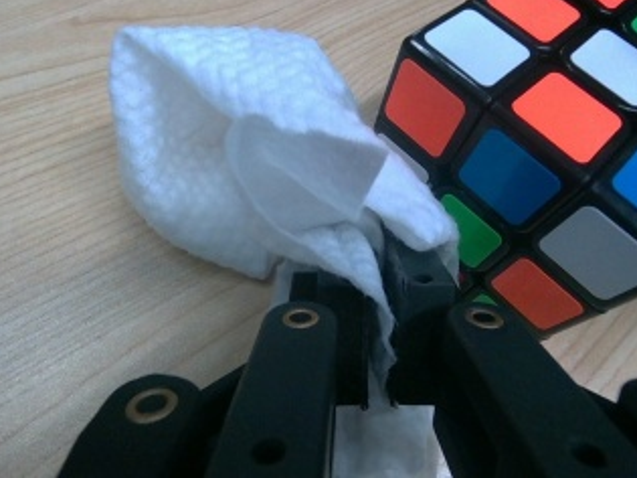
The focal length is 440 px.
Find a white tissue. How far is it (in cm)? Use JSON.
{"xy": [267, 181], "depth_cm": 7.7}
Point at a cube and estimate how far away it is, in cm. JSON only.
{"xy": [557, 118], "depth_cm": 6.9}
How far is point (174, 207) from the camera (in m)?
0.08
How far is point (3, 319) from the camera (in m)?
0.10
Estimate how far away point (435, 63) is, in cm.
7.2
